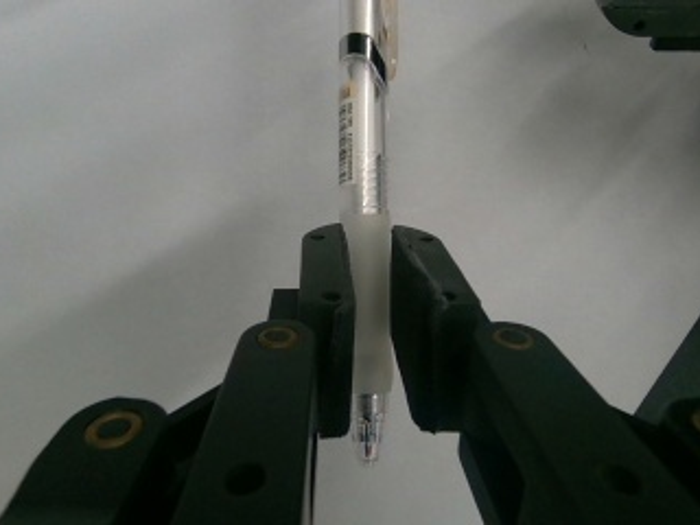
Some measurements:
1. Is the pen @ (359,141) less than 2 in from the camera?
No
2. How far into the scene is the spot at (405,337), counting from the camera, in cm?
Around 9.1 cm
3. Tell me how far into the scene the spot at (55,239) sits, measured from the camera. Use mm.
Around 121 mm
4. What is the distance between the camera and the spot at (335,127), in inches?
Around 6.1 in
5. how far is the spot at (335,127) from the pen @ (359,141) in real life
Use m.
Around 0.060 m
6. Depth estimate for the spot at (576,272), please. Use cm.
Around 18.8 cm
